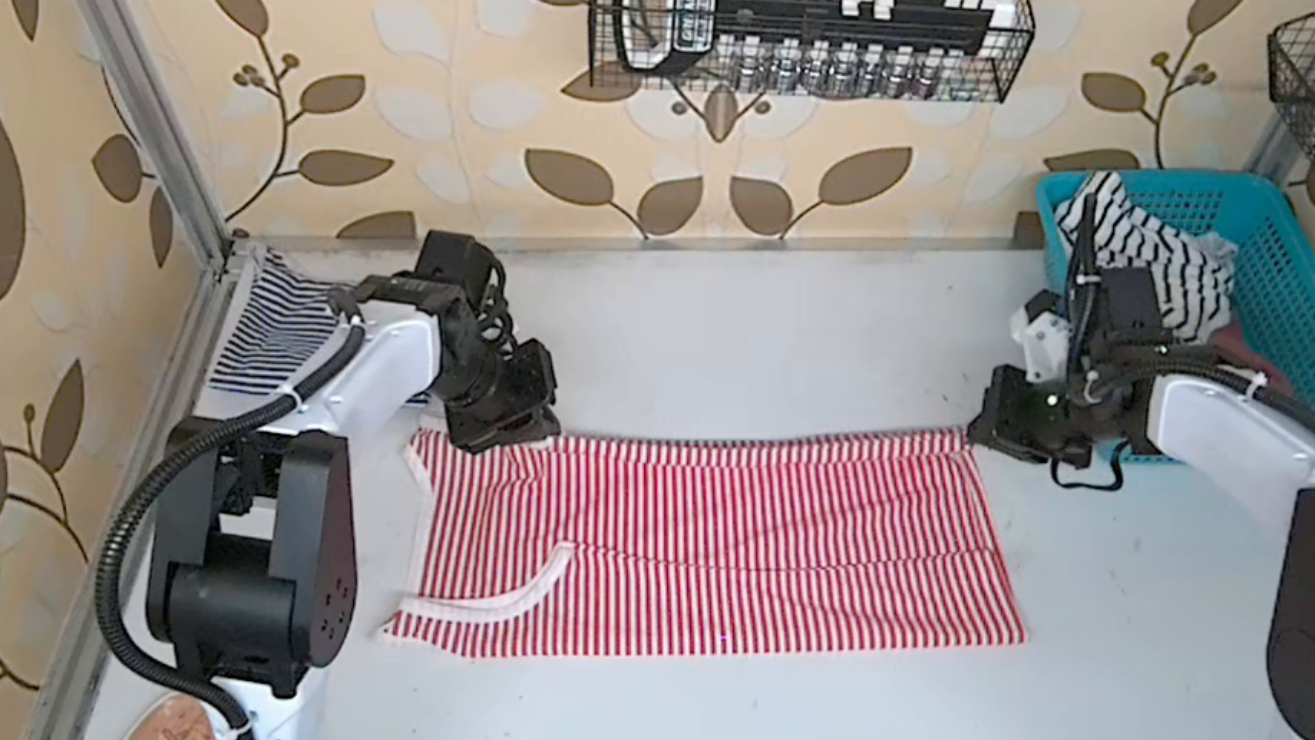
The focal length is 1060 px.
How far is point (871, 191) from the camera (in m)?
1.21
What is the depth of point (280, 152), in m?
1.17
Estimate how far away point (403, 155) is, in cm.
116.9
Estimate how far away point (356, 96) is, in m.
1.11
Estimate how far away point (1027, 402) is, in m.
0.86
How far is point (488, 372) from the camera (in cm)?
85.3
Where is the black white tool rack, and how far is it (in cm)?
(802, 25), 85.1 cm
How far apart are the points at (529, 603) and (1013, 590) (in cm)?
43.7
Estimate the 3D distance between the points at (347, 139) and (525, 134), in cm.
19.2
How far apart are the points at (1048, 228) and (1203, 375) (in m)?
0.46
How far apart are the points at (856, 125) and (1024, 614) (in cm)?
52.8
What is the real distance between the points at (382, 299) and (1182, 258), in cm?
85.7
